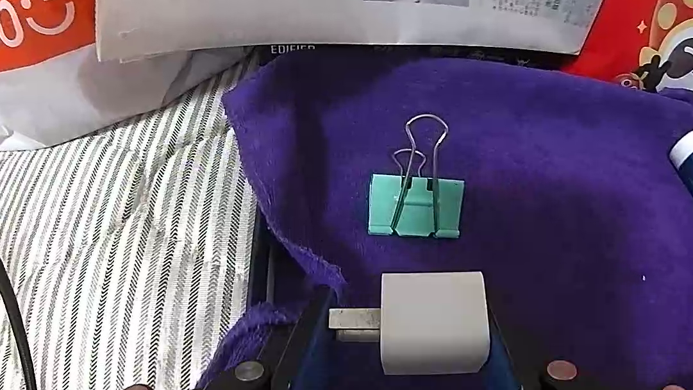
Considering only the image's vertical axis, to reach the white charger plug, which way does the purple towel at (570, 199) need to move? down
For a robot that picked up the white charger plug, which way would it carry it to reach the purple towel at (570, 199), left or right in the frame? right
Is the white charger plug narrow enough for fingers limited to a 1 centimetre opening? nope
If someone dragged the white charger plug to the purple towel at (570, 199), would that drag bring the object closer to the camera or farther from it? farther
